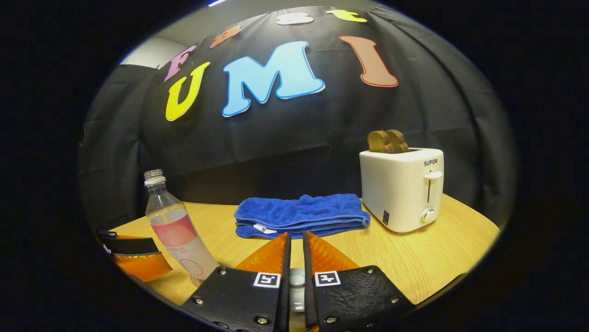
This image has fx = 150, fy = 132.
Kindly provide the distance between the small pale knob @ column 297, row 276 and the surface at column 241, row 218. About 28.6cm apart.
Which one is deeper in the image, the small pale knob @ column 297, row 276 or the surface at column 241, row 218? I think the surface at column 241, row 218.
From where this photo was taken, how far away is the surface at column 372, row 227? Looks like 25.4cm.
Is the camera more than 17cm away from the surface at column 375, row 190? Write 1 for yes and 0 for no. 1
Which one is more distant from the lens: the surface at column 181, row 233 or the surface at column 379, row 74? The surface at column 379, row 74, it's more distant.
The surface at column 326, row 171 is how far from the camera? It's about 42.9cm away.
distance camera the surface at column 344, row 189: 43.3cm, roughly.
